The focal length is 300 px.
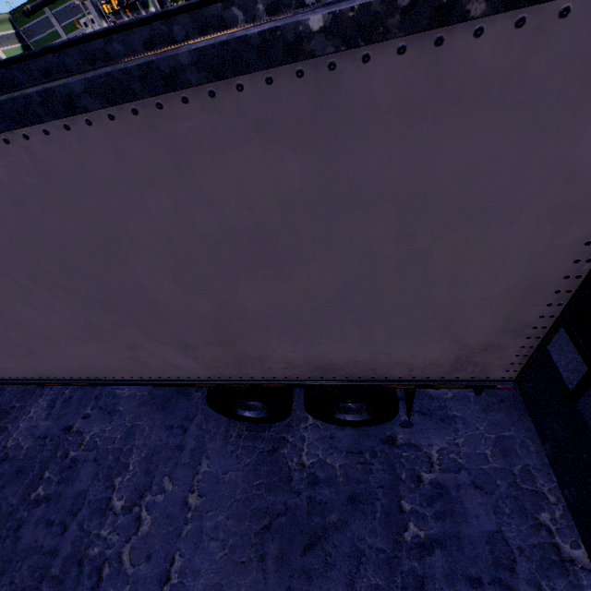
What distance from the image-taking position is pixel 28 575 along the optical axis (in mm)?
3529

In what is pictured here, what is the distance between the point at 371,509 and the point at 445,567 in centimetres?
76

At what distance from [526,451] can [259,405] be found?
3.11 meters

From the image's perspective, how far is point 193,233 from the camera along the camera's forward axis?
1.72 metres

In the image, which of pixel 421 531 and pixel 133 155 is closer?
pixel 133 155

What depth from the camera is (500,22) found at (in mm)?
951

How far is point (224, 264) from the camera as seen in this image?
1.88 m

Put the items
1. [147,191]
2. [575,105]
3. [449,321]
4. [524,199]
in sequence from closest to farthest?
[575,105] < [524,199] < [147,191] < [449,321]

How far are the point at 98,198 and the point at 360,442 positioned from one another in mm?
3659

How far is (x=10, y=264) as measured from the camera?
2.10 m

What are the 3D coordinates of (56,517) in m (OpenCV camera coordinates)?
(-3.16, 2.94, 3.91)

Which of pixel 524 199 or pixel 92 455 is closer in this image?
pixel 524 199

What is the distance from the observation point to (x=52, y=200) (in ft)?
5.42

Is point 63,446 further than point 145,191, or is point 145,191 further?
point 63,446

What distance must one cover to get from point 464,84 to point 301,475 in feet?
12.8

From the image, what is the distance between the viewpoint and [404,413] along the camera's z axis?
3789 mm

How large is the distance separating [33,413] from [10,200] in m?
5.28

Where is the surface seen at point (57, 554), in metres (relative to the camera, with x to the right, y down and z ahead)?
(-2.90, 3.16, 3.61)

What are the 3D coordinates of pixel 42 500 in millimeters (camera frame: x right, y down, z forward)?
(-3509, 2842, 4105)

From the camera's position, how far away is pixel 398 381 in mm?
2758

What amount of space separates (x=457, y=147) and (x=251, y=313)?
1.61 meters

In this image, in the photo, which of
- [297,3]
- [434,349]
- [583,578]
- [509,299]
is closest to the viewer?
[297,3]

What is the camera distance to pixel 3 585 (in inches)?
138
